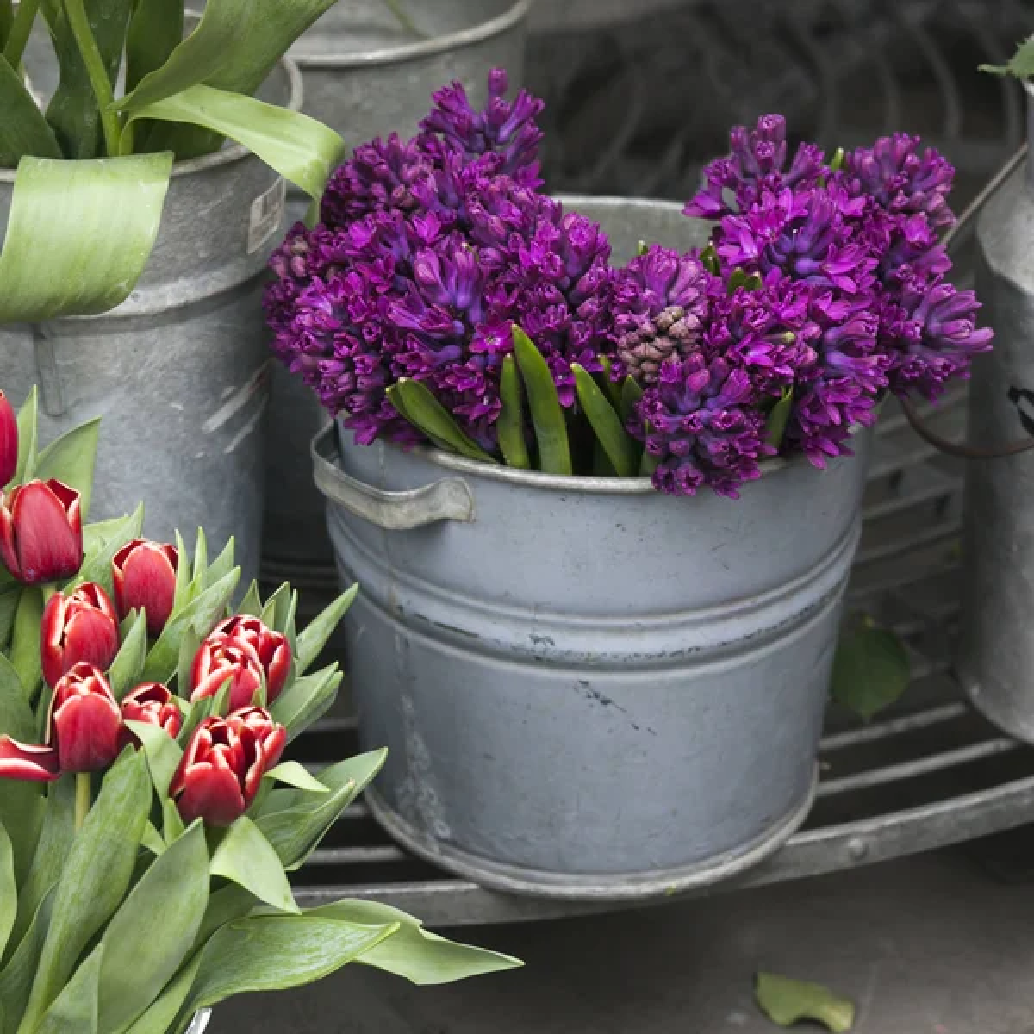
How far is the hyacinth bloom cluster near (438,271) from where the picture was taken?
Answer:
About 1348mm
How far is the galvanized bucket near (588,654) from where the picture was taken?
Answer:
About 1426mm
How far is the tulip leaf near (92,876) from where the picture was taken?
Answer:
About 1139mm
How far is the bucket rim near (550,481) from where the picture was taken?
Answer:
About 1374mm
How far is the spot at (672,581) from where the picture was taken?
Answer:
About 1408mm
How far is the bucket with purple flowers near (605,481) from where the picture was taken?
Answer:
About 1372mm
